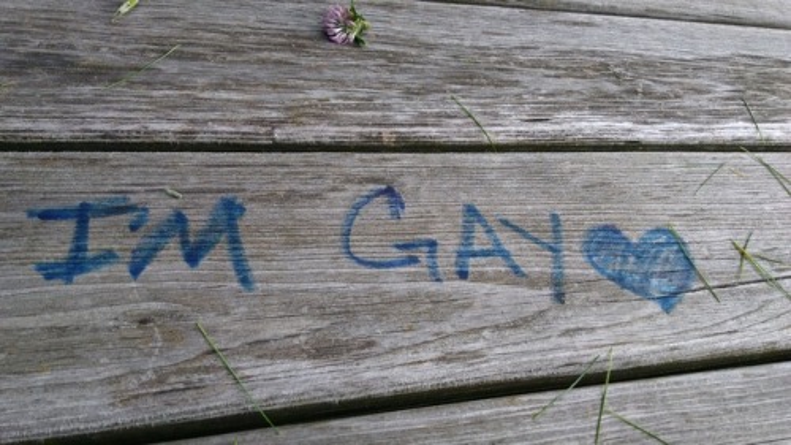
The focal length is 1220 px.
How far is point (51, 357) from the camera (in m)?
0.584
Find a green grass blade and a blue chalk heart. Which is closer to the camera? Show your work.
Green grass blade: at (234, 374), depth ≈ 59.7 cm
Blue chalk heart: at (641, 263), depth ≈ 68.3 cm
Comparison: 59.7 < 68.3
Closer to the camera: green grass blade
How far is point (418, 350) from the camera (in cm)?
62.4
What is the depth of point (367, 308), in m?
0.631
